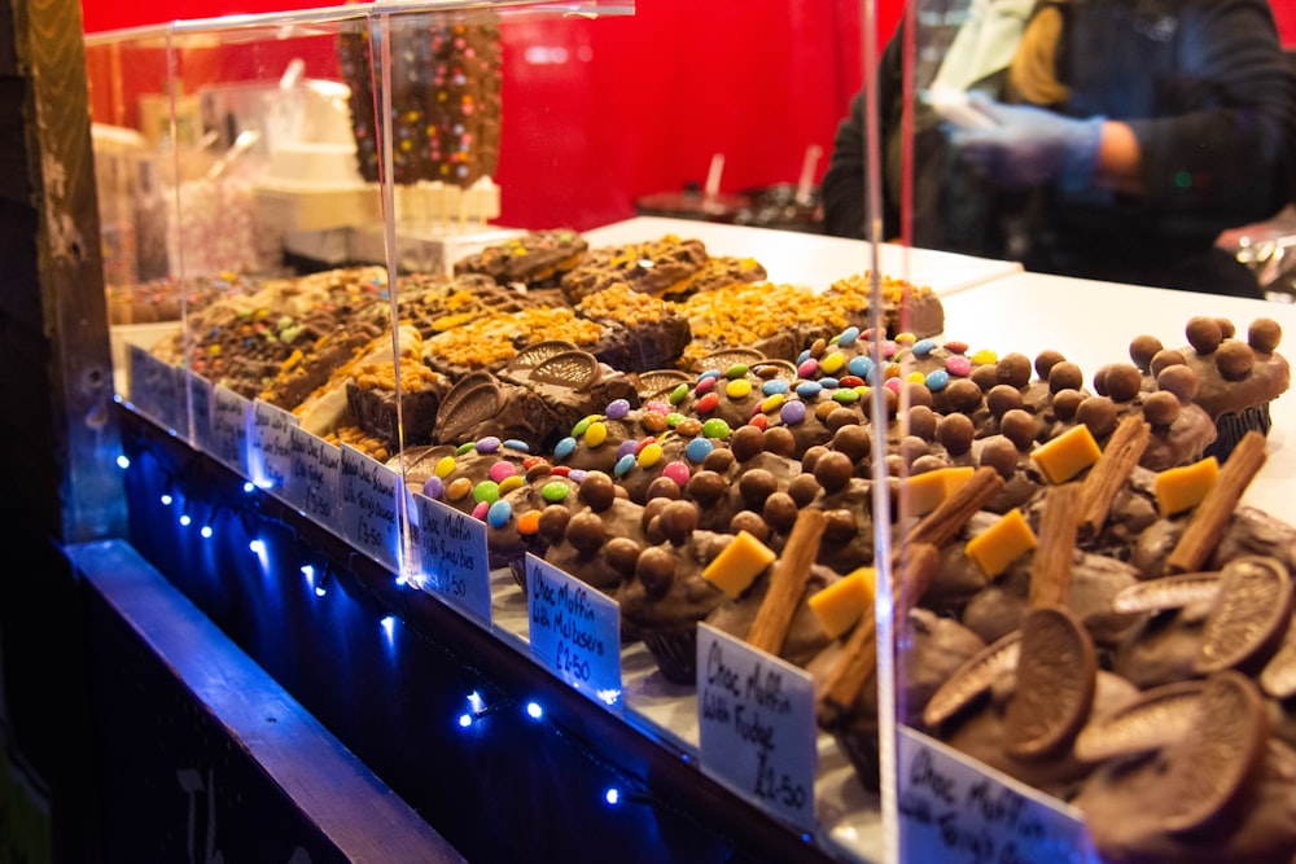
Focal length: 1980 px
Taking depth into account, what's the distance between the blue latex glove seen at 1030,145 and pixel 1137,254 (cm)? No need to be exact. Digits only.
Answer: 58
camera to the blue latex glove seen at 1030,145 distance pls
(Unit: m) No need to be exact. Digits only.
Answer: 2.14
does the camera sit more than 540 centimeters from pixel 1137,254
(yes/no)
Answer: No.
